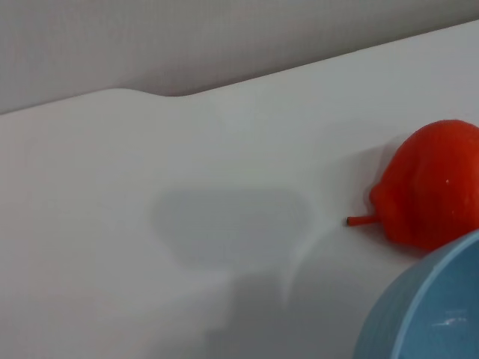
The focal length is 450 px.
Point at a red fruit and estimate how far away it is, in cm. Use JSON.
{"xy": [424, 198], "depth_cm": 27.0}
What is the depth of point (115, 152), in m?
0.328
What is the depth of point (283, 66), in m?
0.397
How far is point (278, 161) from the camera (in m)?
0.328
